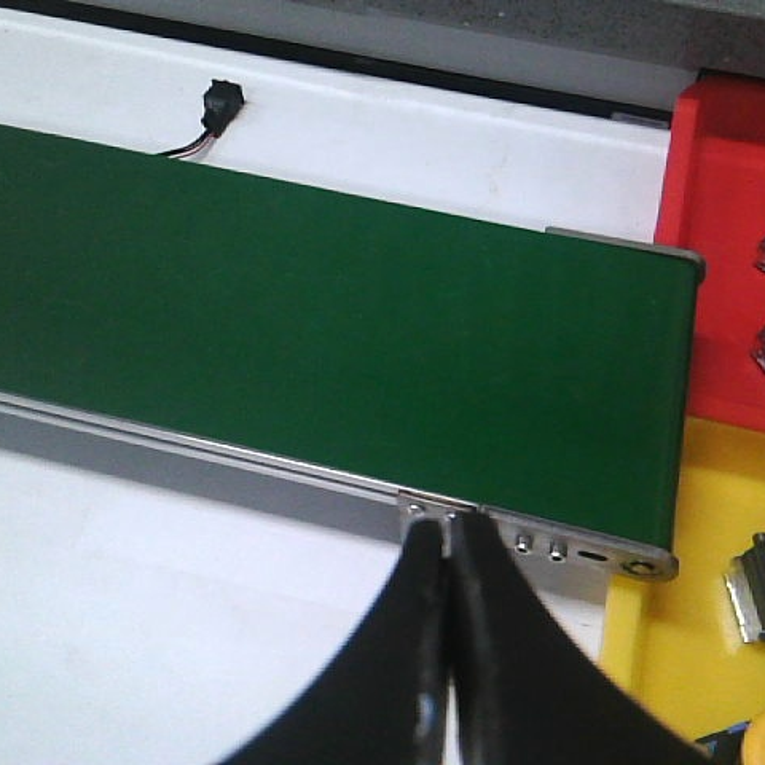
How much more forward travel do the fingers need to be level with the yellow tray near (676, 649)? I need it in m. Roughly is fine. around 0.18 m
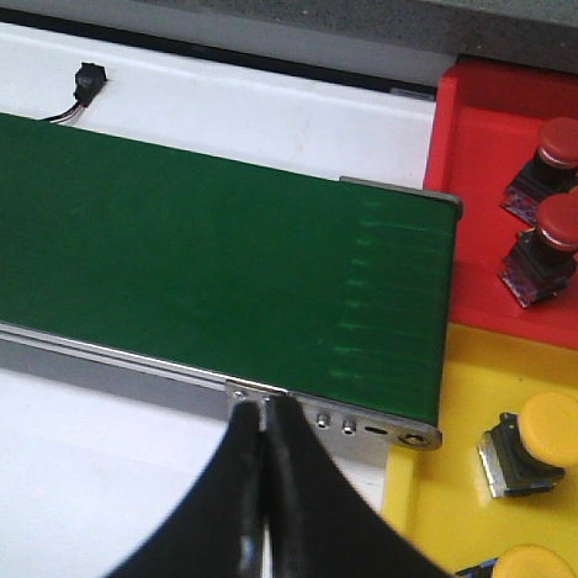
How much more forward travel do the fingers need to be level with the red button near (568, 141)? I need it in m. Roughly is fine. around 0.31 m
